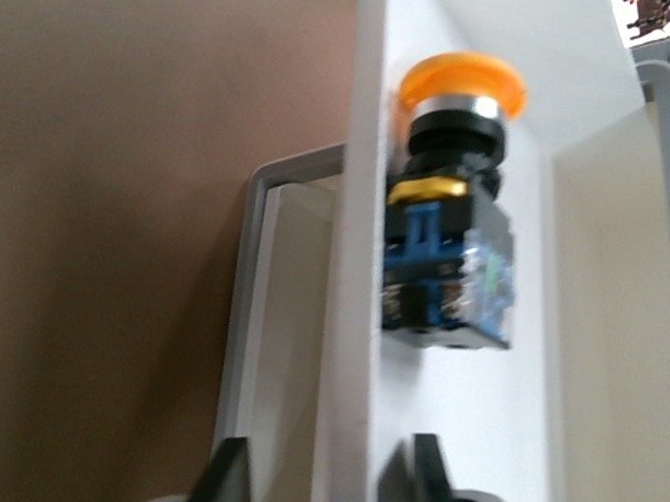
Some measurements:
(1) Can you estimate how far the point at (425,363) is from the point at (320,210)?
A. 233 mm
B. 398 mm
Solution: A
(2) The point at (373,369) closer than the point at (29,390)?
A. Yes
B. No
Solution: A
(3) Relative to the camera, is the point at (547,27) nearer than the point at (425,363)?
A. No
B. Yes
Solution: A
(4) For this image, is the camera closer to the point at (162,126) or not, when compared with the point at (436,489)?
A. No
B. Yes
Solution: A
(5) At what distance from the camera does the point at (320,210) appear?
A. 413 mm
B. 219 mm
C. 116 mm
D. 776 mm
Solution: A
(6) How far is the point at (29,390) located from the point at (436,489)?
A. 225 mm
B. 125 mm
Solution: A
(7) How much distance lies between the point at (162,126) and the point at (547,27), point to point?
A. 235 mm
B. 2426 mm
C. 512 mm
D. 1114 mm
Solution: A
